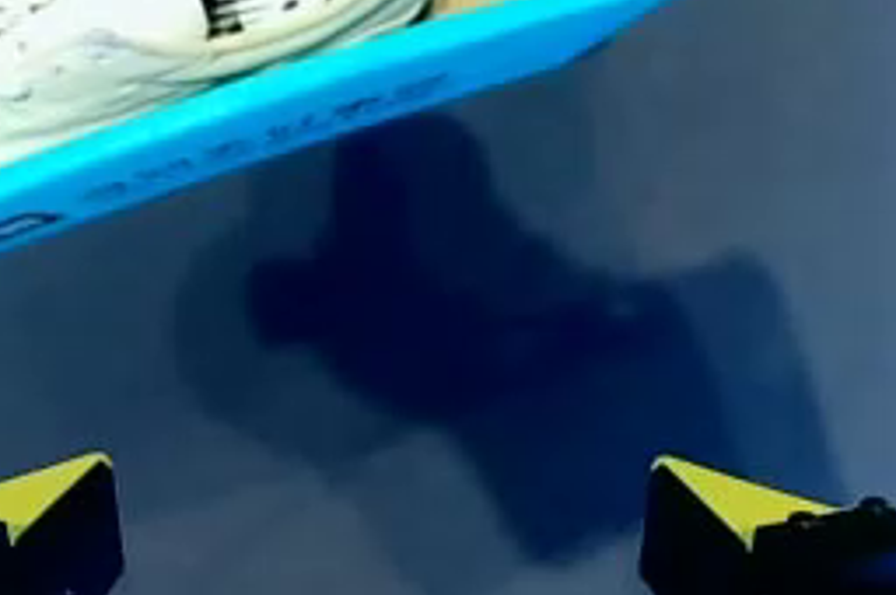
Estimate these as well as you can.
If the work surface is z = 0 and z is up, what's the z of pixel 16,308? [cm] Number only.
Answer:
0
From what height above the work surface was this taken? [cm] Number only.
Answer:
34
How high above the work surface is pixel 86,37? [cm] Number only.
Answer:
11
